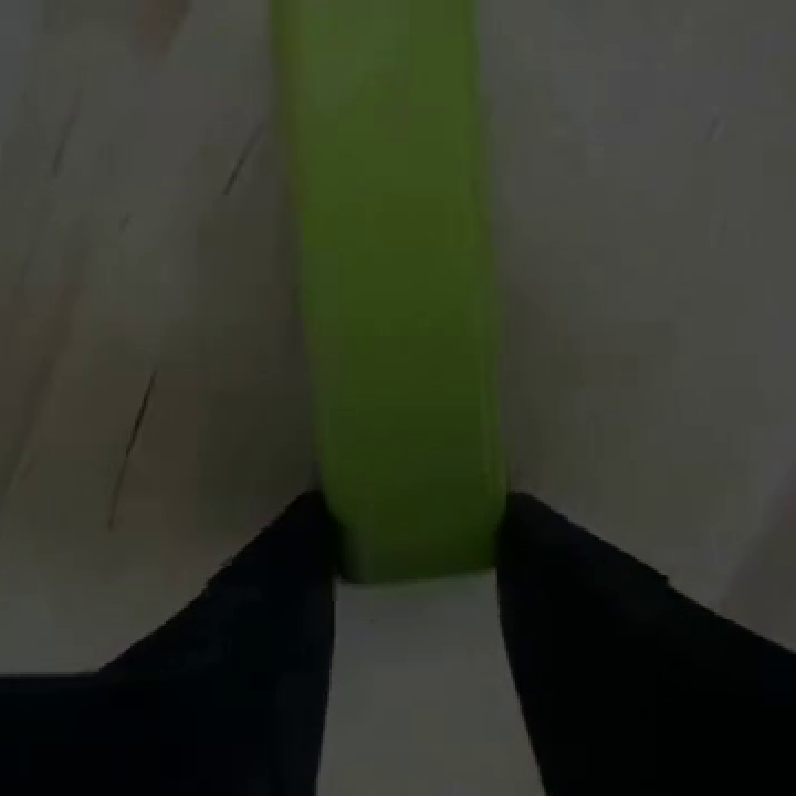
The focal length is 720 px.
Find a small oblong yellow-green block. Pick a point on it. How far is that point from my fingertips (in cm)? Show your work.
Where the fingertips would meet: pixel (412, 526), depth ≈ 10.9 cm
Small oblong yellow-green block: pixel (379, 96), depth ≈ 8.7 cm
Forward = object depth − fingertip depth = 8.7 − 10.9 = -2.2 cm
Right of the fingertips ≈ -0.6 cm
Down from the fingertips ≈ -5.6 cm
Straight-line distance = √(forward² + right² + down²) = √((-2.2)² + (-0.6)² + (-5.6)²) = 6.0 cm
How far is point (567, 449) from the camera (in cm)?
10.7
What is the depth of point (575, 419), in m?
0.11
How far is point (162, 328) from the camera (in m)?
0.10
